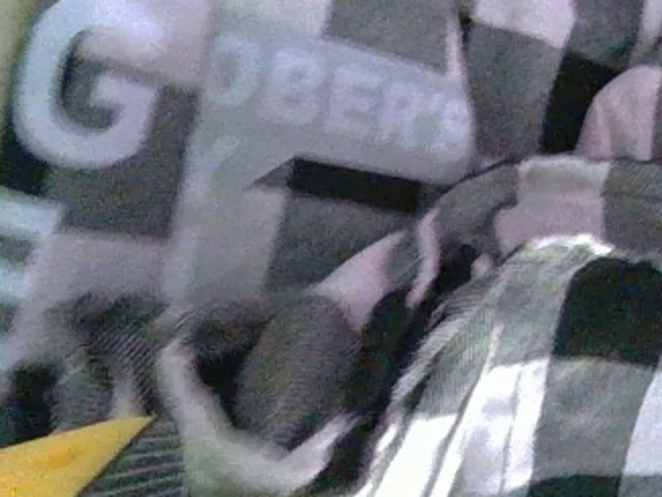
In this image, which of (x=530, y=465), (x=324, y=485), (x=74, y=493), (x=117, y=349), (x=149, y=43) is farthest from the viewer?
(x=530, y=465)

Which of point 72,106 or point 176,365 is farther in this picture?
point 72,106

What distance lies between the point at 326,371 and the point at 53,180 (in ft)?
0.24

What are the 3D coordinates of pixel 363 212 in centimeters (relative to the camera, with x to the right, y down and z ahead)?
(0.8, -0.9, 19.3)

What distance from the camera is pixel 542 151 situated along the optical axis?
0.25 m

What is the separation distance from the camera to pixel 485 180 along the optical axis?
7.98 inches

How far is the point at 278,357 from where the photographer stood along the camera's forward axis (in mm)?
147

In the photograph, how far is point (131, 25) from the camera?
172 mm

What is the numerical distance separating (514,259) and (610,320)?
5.8cm

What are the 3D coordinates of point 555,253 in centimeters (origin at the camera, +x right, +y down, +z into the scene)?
(5.8, 0.2, 20.2)

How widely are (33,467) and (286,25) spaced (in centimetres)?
11.7

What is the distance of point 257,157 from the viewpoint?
0.597 feet

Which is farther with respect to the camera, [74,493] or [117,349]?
[117,349]

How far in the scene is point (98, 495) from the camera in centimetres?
8.1

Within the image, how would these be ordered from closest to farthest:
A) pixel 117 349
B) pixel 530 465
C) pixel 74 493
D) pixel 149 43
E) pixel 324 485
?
pixel 74 493
pixel 324 485
pixel 117 349
pixel 149 43
pixel 530 465

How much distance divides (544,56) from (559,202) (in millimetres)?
51

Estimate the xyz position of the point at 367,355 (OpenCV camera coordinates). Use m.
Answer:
(0.007, 0.019, 0.147)

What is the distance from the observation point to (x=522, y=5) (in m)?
0.23

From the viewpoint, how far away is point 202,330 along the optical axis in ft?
0.52

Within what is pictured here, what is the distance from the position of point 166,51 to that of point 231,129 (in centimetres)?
2.1

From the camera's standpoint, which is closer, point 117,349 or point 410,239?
point 117,349

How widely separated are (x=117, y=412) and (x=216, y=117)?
2.68 inches

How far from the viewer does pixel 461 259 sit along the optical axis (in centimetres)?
17.7
